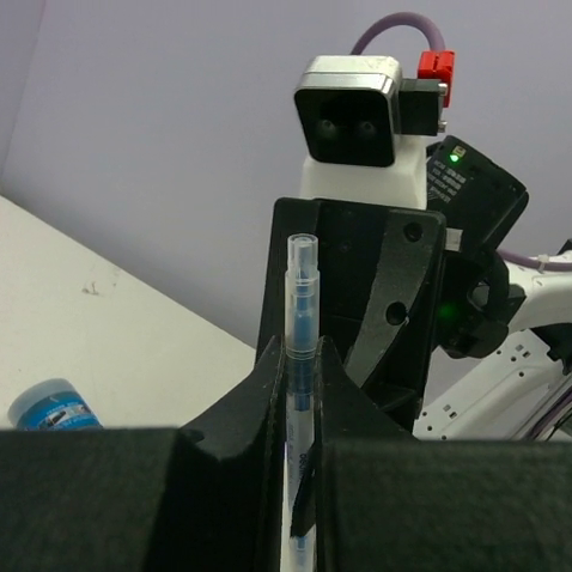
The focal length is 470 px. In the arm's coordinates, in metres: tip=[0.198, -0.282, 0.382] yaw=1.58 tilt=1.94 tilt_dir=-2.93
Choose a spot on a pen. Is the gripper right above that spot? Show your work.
Pen: pixel (299, 311)
Where the gripper would land: below the image
Offset right in the image ≈ -0.011 m
Offset up in the image ≈ -0.012 m (measured in the arm's xy plane; from this camera angle, the point appears above the landing spot)
Image right, in the arm's axes = (cos(yaw), sin(yaw)) = (cos(1.58), sin(1.58)) = (-0.009, 1.000)
Image up, in the arm's axes = (-sin(yaw), cos(yaw)) = (-1.000, -0.009)
Move = offset right · image right + offset up · image up = -0.011 · (-0.009, 1.000) + (-0.012) · (-1.000, -0.009) = (0.012, -0.011) m
Target = tip + move = (0.198, -0.282) + (0.012, -0.011) = (0.210, -0.293) m
Length of the move = √(0.012² + (-0.011)²) = 0.016 m
Lined up (within 0.02 m)? 0.016 < 0.02, so yes
